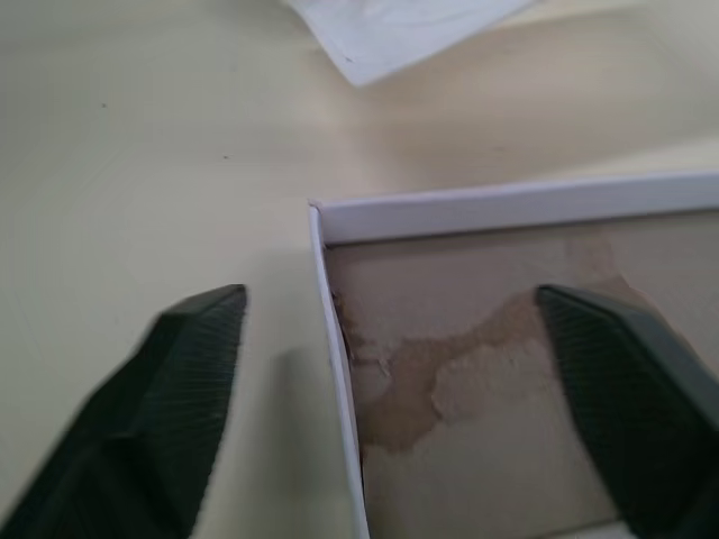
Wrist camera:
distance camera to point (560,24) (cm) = 21.2
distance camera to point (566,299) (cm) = 8.6
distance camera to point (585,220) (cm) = 14.9
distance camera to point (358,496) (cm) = 9.2
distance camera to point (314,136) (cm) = 16.3
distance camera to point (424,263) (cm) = 13.5
